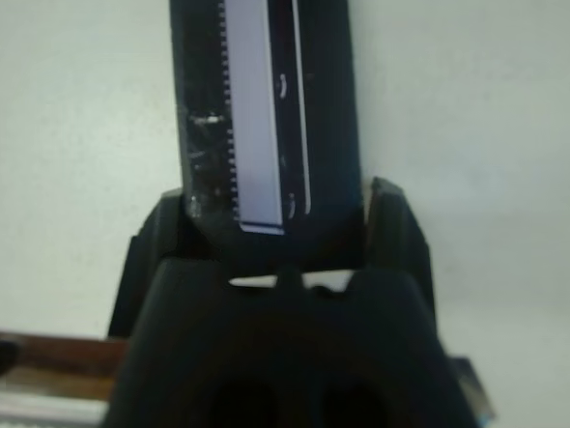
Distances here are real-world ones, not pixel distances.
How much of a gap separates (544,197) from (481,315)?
0.047 m

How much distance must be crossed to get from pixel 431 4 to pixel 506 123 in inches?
1.93

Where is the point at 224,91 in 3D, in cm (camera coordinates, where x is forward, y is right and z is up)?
(9.5, -2.0, 4.2)

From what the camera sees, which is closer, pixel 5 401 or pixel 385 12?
pixel 5 401

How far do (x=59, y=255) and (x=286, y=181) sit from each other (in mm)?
113

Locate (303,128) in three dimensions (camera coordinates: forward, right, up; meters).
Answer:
(0.096, 0.006, 0.028)

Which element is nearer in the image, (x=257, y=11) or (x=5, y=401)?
(x=5, y=401)

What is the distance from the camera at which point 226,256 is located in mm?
99

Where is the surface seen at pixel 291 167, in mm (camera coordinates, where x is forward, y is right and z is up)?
(97, 2, 16)

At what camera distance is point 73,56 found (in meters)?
0.117

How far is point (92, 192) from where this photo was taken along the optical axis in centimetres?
12.2

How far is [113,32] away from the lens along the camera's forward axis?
11.5 cm

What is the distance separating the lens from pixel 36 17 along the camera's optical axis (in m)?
0.117

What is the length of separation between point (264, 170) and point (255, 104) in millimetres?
22

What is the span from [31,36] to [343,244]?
0.162 m

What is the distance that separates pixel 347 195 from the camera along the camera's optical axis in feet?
0.321

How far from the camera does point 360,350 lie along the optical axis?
0.043 metres

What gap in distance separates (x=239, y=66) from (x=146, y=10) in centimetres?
5.8

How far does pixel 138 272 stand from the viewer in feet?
0.259

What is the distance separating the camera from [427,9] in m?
0.102
